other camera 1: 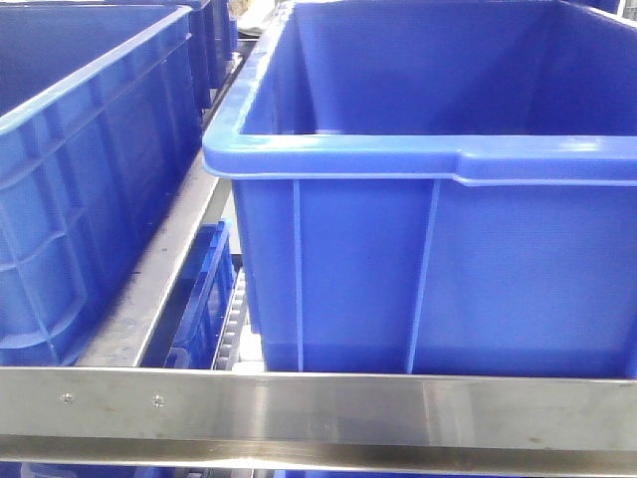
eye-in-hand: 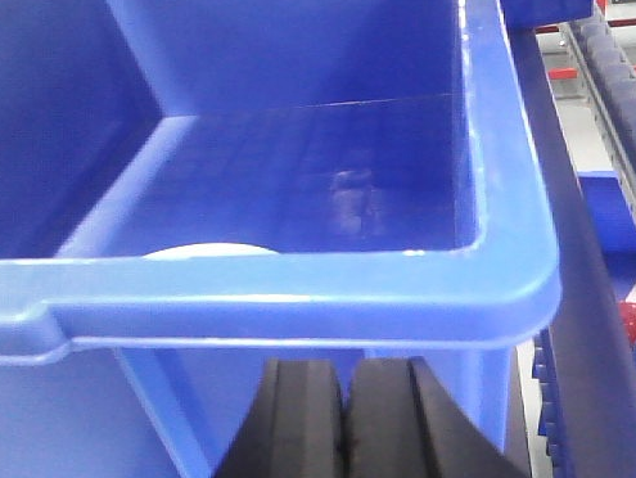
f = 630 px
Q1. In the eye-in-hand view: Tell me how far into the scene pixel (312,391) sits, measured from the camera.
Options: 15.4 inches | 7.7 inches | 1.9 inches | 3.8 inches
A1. 3.8 inches

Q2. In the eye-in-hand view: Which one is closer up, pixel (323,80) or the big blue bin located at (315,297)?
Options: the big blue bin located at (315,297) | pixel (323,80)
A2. the big blue bin located at (315,297)

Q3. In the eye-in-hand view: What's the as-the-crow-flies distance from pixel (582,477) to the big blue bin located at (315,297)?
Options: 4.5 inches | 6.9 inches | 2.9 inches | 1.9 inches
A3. 6.9 inches

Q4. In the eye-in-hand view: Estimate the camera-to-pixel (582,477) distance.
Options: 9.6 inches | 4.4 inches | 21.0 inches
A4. 9.6 inches

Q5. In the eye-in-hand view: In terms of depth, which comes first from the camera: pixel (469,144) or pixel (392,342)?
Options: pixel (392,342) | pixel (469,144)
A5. pixel (392,342)

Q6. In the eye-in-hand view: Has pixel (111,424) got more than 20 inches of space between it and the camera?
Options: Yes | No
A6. No

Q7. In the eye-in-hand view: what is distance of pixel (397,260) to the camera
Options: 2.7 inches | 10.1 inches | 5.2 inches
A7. 5.2 inches

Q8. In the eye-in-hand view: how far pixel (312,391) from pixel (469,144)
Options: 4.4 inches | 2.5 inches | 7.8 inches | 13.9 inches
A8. 4.4 inches

